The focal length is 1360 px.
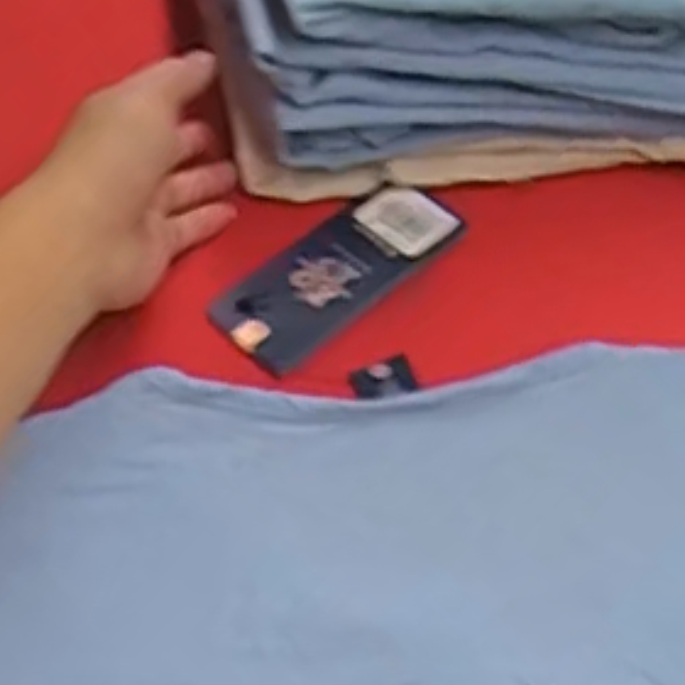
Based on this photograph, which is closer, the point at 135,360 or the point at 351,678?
the point at 351,678

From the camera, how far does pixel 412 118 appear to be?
23.34 inches

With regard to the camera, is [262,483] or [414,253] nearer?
[262,483]

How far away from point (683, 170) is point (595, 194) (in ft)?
0.15

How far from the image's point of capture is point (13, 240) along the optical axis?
44.7 cm

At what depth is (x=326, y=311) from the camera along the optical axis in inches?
22.75

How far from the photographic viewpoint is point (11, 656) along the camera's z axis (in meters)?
0.47

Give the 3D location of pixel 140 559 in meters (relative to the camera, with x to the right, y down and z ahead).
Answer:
(-0.073, 0.078, 0.494)

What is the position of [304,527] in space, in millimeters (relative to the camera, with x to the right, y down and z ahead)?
(-15, 68, 512)

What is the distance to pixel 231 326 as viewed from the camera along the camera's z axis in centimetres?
56.6

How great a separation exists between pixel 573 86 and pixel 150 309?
21.2cm

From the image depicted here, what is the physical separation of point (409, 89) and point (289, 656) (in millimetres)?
244

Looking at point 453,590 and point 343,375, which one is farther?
point 343,375

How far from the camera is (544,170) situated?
0.64 metres

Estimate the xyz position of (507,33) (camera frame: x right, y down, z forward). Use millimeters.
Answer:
(70, -131, 577)

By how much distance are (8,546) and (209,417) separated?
0.09 metres

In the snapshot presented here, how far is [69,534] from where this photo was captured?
495mm

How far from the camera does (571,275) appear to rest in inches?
24.67

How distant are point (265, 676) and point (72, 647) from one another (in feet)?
0.22

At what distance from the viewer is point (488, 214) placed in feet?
2.03

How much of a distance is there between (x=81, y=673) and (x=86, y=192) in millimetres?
166
